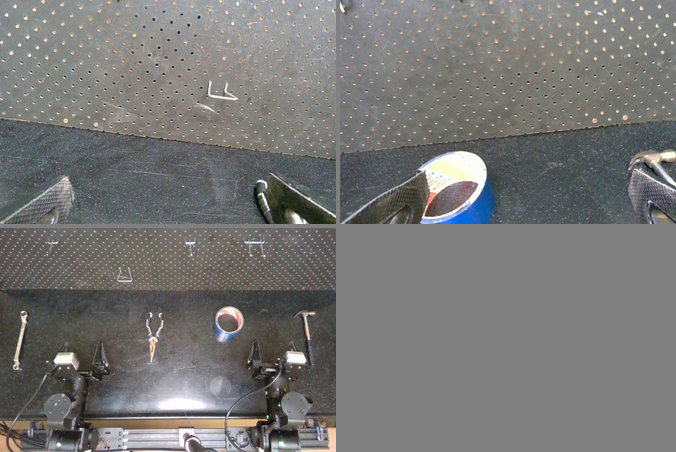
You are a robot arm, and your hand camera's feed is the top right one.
The arm's lateral step to align the jaws with the blue tape roll at (454, 187) is 3.9 inches left.
Along the gripper's pointing direction, the blue tape roll at (454, 187) lies ahead of the fingertips by 4.7 inches.
In the eye-in-hand camera, the up/down gap between the gripper's aim and the blue tape roll at (454, 187) is 5.8 inches down.
